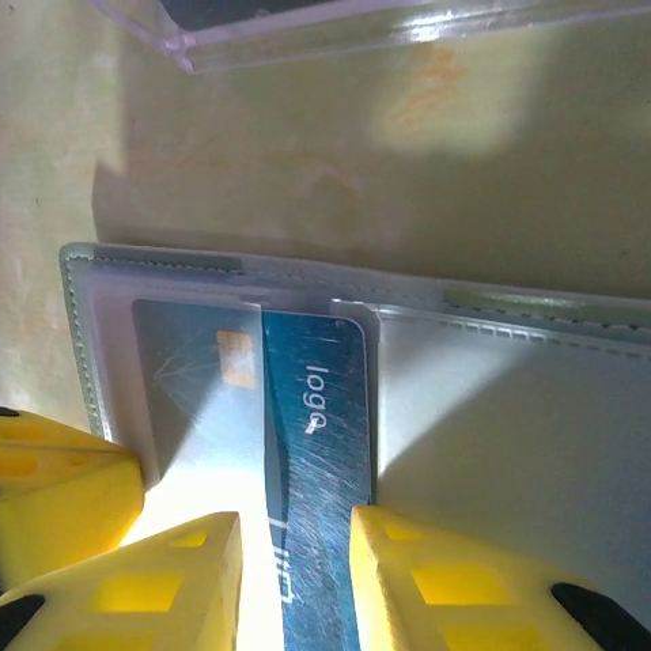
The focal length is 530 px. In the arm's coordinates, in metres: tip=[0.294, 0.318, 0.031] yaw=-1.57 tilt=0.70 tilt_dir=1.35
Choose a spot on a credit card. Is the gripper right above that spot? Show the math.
Credit card: at (317, 409)
Going straight down, the gripper lands at: (327, 508)
Offset right in the picture ≈ -0.002 m
Offset up in the picture ≈ 0.021 m
Picture right, in the arm's axes = (cos(yaw), sin(yaw)) = (cos(-1.57), sin(-1.57)) = (0.001, -1.000)
Picture up, in the arm's axes = (-sin(yaw), cos(yaw)) = (1.000, 0.001)
Move = offset right × picture right + offset up × picture up = -0.002 × (0.001, -1.000) + 0.021 × (1.000, 0.001) = (0.021, 0.002) m
Goal = tip + move = (0.294, 0.318) + (0.021, 0.002) = (0.315, 0.320) m
Distance to move = √(0.021² + 0.002²) = 0.021 m
Lined up (within 0.02 m)? 0.021 ≥ 0.02, so no
